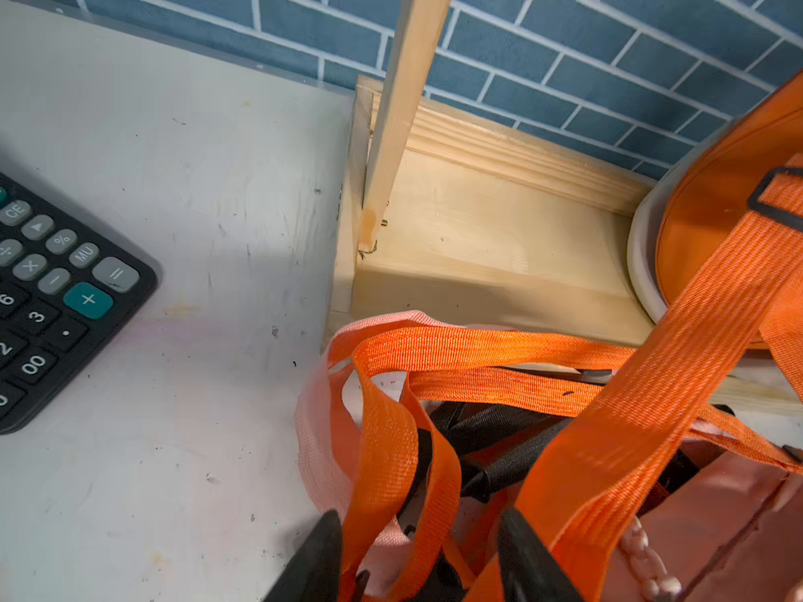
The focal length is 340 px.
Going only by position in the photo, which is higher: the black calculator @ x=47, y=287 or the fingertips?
the black calculator @ x=47, y=287
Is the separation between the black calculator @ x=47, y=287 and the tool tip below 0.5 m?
yes
